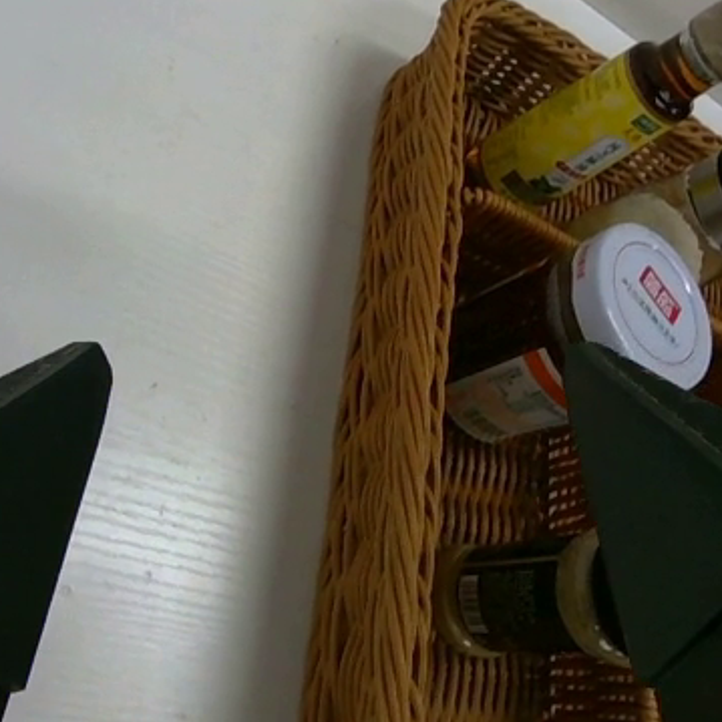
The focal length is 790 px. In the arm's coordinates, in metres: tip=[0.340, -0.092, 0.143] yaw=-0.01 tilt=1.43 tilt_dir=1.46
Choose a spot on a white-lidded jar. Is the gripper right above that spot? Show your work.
White-lidded jar: at (624, 294)
Spot straight below the gripper: (104, 500)
Error right in the image ≈ 0.129 m
Error up in the image ≈ 0.063 m
Image right, in the arm's axes = (cos(yaw), sin(yaw)) = (cos(-0.01), sin(-0.01)) = (1.000, -0.010)
Image up, in the arm's axes = (-sin(yaw), cos(yaw)) = (0.010, 1.000)
Move = error right × image right + error up × image up = 0.129 × (1.000, -0.010) + 0.063 × (0.010, 1.000) = (0.130, 0.062) m
New position = tip + move = (0.340, -0.092) + (0.130, 0.062) = (0.470, -0.030) m
Distance to move = √(0.130² + 0.062²) = 0.144 m
Lined up (within 0.02 m)? 0.144 ≥ 0.02, so no
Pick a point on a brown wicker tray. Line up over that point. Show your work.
Brown wicker tray: at (419, 485)
Spot straight below the gripper: (104, 500)
Error right in the image ≈ 0.075 m
Error up in the image ≈ 0.002 m
Image right, in the arm's axes = (cos(yaw), sin(yaw)) = (cos(-0.01), sin(-0.01)) = (1.000, -0.010)
Image up, in the arm's axes = (-sin(yaw), cos(yaw)) = (0.010, 1.000)
Move = error right × image right + error up × image up = 0.075 × (1.000, -0.010) + 0.002 × (0.010, 1.000) = (0.075, 0.001) m
New position = tip + move = (0.340, -0.092) + (0.075, 0.001) = (0.415, -0.091) m
Distance to move = √(0.075² + 0.001²) = 0.075 m
Lined up before moving (within 0.02 m)? 0.075 ≥ 0.02, so no
